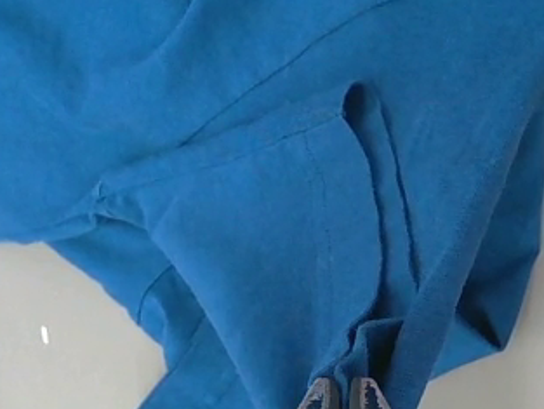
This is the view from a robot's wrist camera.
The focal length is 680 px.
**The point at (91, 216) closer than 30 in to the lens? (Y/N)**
Y

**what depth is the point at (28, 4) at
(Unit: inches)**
I'd say 12.1 in.

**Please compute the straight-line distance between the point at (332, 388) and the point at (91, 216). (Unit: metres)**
Just about 0.200 m.

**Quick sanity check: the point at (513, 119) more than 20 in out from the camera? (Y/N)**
N

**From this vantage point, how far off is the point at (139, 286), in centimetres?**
30.7 cm.

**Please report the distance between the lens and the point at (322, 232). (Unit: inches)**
10.0 in from the camera.

